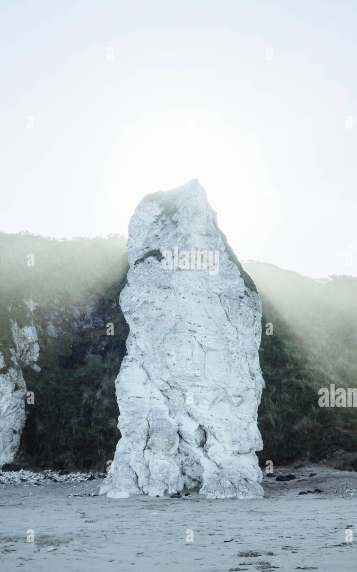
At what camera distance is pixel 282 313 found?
101ft

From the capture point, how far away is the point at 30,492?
54.2 feet

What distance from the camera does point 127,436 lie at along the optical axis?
1642 cm

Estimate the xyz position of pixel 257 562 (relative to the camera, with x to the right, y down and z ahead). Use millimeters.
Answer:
(1047, 3697, 7079)

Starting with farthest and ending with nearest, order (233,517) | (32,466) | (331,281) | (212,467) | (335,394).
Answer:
(331,281) > (335,394) > (32,466) > (212,467) > (233,517)

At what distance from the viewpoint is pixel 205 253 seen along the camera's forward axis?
1795 cm

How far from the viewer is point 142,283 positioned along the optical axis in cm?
1806

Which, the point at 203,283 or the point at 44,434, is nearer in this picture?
the point at 203,283

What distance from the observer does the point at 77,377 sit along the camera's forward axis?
85.4ft

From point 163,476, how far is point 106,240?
20814 millimetres

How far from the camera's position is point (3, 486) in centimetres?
1767

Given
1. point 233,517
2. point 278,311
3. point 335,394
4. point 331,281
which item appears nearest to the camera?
point 233,517

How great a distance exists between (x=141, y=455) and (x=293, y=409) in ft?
32.7

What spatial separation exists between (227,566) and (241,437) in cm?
956

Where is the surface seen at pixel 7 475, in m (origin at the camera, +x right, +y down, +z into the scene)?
(-6.19, 6.86, 19.40)

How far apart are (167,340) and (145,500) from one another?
4.89m

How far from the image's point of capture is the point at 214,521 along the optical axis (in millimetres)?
10795

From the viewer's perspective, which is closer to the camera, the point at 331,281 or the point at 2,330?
the point at 2,330

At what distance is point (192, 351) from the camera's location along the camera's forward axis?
666 inches

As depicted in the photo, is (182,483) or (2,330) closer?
(182,483)

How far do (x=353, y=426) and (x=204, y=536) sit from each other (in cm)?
1535

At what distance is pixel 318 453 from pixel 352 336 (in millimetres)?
10537

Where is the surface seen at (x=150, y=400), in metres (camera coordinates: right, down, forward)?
(-0.89, 3.63, 16.82)
